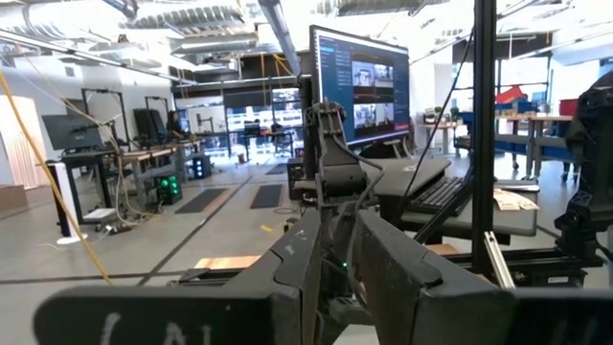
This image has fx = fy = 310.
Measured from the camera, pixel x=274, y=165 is 19.8 feet away.
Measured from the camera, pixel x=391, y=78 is 4.6 feet away.
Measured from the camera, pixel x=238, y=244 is 9.7 feet away.
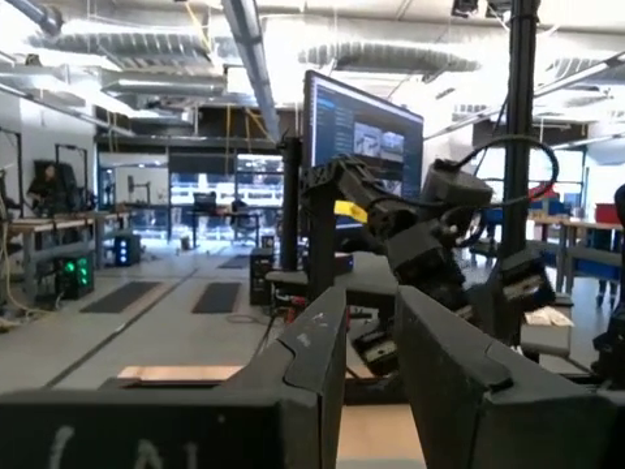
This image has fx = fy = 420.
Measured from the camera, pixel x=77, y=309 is 12.9 feet away.
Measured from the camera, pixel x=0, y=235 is 12.2 feet away.
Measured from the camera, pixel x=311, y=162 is 3.6 feet away.
